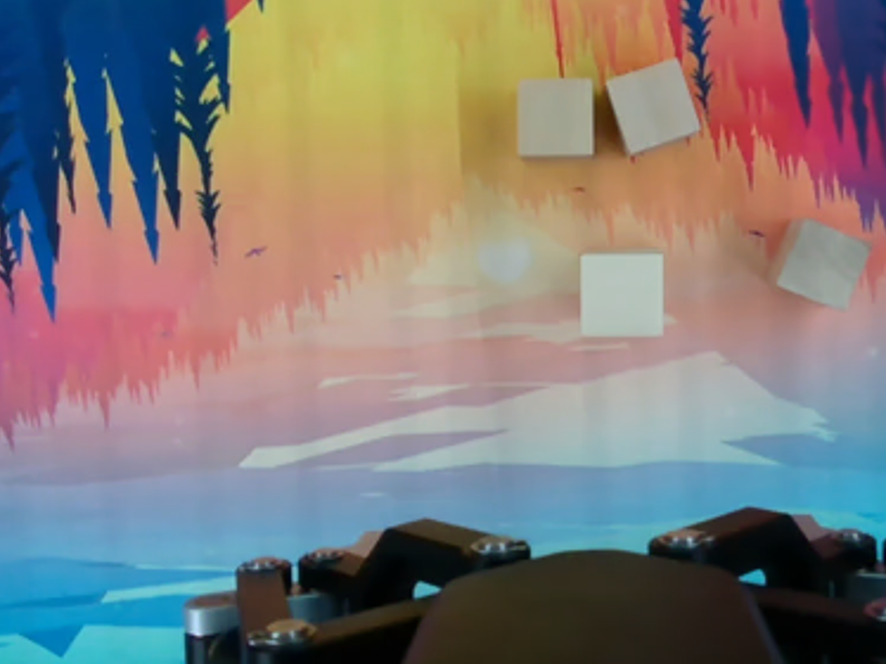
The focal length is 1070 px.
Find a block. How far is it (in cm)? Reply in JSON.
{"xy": [647, 93], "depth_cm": 41.8}
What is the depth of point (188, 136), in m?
0.445
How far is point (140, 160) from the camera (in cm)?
44.4
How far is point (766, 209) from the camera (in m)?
0.450
